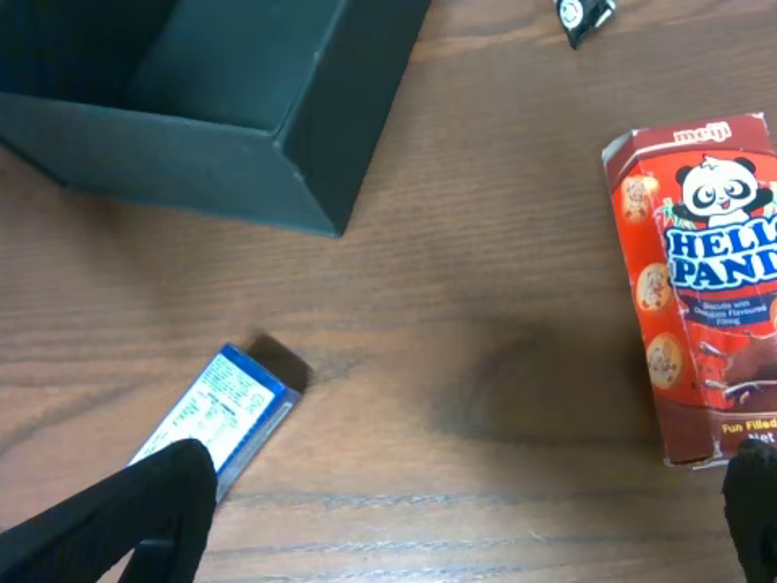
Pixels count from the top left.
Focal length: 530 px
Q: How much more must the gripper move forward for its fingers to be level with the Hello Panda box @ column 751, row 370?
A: 8.9 cm forward.
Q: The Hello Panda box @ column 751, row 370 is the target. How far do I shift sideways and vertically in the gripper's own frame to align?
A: Go 10.2 cm to the right and 3.4 cm down.
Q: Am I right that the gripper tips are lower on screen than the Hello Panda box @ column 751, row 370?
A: Yes.
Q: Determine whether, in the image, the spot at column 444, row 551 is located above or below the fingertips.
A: In the image, the spot at column 444, row 551 is below the fingertips.
